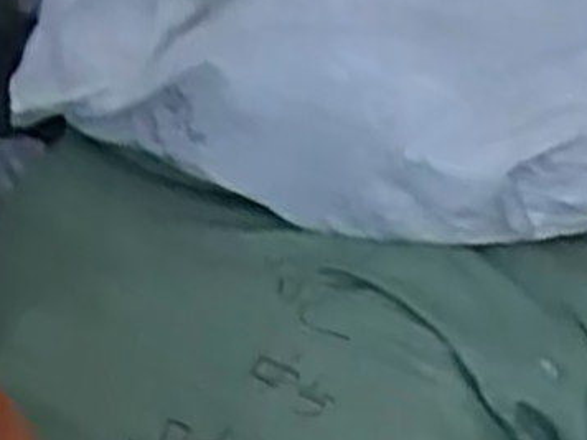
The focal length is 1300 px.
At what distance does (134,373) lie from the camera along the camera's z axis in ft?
3.835

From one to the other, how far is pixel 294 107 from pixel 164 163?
0.605 feet

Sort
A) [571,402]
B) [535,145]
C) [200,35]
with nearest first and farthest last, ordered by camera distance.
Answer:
1. [571,402]
2. [535,145]
3. [200,35]

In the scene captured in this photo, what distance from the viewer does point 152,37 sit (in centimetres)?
137.2

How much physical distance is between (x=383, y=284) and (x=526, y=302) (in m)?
0.134

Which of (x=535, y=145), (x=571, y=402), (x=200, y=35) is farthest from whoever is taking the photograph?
(x=200, y=35)

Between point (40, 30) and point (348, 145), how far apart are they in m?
0.381

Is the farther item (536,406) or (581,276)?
(581,276)

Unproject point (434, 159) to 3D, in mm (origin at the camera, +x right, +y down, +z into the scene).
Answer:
(127, -55, 1167)

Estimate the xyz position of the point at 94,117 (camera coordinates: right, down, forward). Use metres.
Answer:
(-0.201, -0.103, 1.329)

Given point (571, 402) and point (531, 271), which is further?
point (531, 271)

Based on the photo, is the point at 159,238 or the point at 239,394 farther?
the point at 159,238

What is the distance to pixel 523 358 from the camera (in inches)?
43.26

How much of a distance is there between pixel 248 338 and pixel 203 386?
0.183 feet

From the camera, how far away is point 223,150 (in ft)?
4.098

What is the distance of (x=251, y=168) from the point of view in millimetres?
1237

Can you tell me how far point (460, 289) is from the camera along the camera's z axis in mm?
1145

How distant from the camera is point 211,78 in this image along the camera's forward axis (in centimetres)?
127.7

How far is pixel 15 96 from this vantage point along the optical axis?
1.366 metres

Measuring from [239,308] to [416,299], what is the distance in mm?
154

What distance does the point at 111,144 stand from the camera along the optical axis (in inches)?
54.32

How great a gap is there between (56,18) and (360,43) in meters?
0.362

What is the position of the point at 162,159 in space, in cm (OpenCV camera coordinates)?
(-13.2, -6.1, 131.9)
